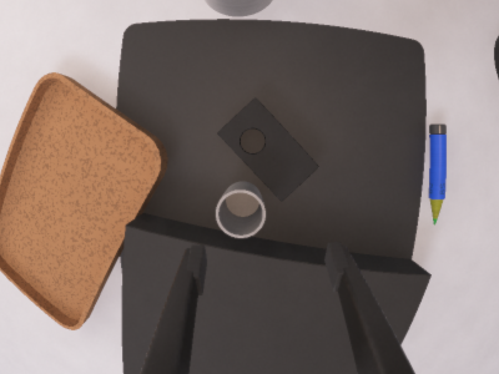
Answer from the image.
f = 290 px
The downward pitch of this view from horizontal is 81°.
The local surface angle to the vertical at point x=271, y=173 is 90°.
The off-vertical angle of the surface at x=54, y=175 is 90°.
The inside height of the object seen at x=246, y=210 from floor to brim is 4.4 centimetres.
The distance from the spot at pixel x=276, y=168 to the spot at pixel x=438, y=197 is 14.6 centimetres.
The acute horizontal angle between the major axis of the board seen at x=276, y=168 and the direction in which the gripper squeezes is 47°.
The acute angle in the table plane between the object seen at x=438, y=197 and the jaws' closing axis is 88°.
